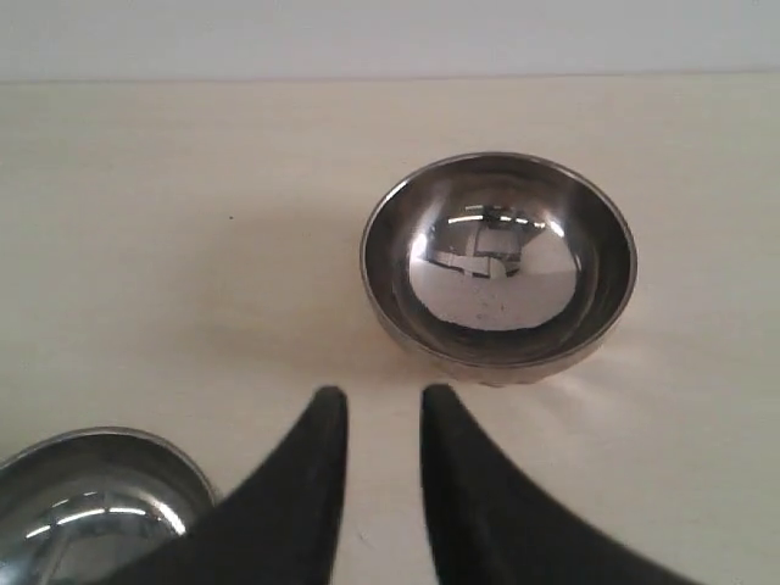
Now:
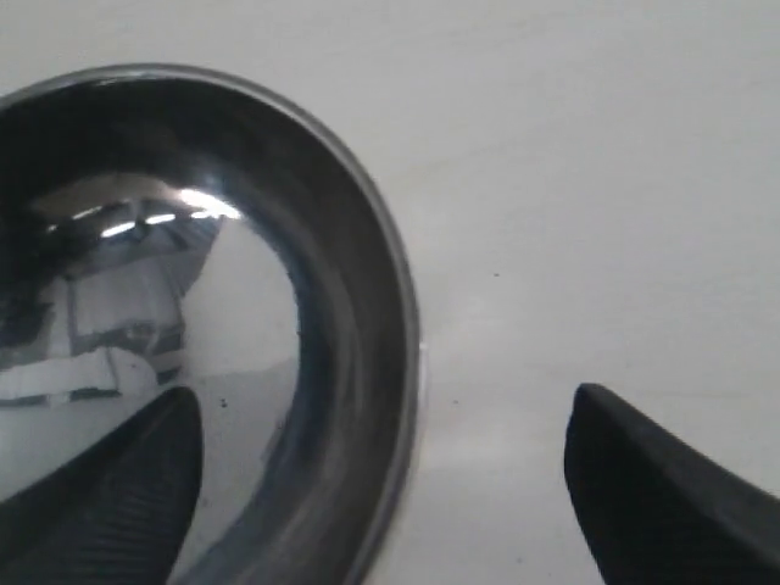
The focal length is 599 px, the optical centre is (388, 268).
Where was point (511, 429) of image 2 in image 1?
[638, 350]
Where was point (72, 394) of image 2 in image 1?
[473, 273]
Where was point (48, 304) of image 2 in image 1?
[467, 235]
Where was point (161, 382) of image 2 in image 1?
[508, 276]
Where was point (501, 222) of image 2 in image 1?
[650, 267]
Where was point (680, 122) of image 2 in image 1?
[749, 247]
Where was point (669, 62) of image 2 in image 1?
[750, 220]
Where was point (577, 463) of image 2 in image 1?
on the gripper
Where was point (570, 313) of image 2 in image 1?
[676, 313]
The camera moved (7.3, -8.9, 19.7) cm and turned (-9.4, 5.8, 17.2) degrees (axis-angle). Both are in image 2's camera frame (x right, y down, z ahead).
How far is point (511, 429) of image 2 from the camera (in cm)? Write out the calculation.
In image 1: (638, 350)
Lens distortion: small
Corrected for the turn = (638, 350) rotated by (9.4, -5.8, -17.2) degrees = (568, 186)
Disparity in y = 186 - 429 = -243 px
Pixels from centre = 186 - 268 = -82 px
Depth = (focal length * move down - pixels from centre * move ahead) / disparity = (599 * (-8.9) - (-82) * 19.7) / (-243) = (-5331.1 - (-1615.4)) / (-243) = -3715.7 / (-243) = 15.3 cm
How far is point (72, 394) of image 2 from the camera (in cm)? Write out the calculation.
In image 1: (473, 273)
Lens distortion: small
Corrected for the turn = (473, 273) rotated by (9.4, -5.8, -17.2) degrees = (396, 159)
Disparity in x = 396 - 72 = 324 px
Pixels from centre = 396 - 388 = 8 px
Depth = (focal length * move right - pixels from centre * move ahead) / disparity = (599 * 7.3 - 8 * 19.7) / 324 = (4372.7 - 157.6) / 324 = 4215.1 / 324 = 13.0 cm
